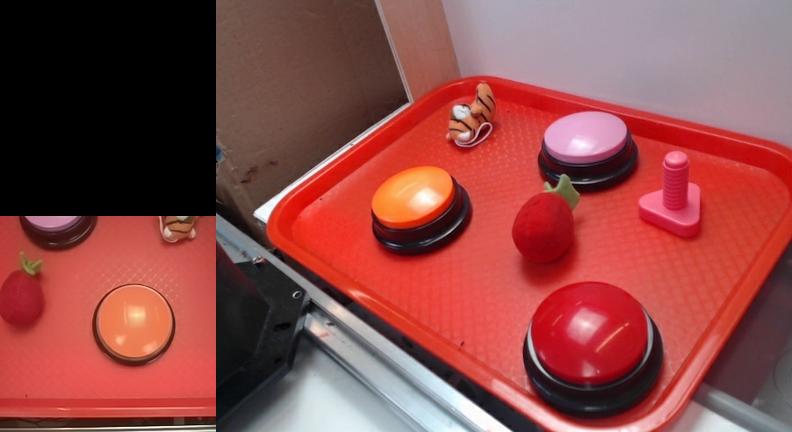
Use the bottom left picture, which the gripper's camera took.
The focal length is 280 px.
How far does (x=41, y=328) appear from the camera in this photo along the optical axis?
0.314m

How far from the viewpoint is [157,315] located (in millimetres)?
278

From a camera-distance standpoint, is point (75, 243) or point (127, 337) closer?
point (127, 337)

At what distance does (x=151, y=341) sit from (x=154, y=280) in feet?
0.260

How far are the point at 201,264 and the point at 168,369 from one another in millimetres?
125

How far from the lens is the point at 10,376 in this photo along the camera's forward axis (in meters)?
0.307

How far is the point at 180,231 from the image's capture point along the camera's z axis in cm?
30.4

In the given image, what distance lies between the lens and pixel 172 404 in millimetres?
287

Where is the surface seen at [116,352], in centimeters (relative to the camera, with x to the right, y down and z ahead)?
(0.8, 2.7, 27.4)

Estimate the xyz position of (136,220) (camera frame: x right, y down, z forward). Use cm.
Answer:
(3.2, -11.8, 33.3)

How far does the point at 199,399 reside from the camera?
290 millimetres

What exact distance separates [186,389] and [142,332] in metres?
0.083

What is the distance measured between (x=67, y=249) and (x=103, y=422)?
0.636 ft

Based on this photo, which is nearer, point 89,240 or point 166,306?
point 166,306

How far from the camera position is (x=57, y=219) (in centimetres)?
30.3

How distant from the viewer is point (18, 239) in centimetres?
33.6

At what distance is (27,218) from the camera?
0.305m

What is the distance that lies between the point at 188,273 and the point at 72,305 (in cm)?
13.3

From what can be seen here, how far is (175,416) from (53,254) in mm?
221

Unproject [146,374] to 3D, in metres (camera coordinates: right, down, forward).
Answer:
(0.041, 0.053, 0.299)

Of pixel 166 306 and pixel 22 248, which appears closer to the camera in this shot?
pixel 166 306
